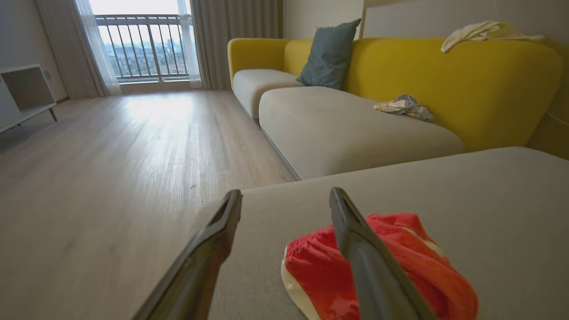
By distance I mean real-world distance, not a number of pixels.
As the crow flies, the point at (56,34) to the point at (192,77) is 1.50 m.
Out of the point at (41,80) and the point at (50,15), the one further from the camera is the point at (50,15).
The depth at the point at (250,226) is 0.37 m.
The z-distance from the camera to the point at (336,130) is 0.78 m.
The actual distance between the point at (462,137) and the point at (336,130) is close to 0.49 m.
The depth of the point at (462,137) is 0.82 m.
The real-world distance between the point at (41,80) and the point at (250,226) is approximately 2.47 m.
